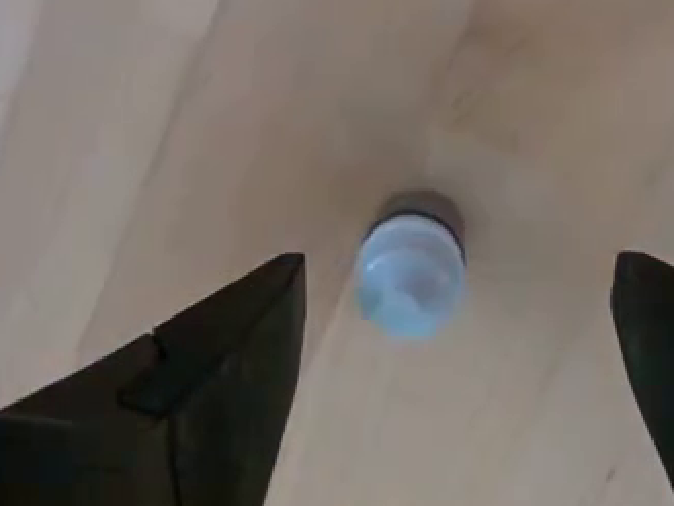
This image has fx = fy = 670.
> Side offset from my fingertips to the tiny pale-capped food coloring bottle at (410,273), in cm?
left: 0.9 cm
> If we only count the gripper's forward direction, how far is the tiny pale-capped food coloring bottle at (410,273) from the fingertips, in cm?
0.7 cm
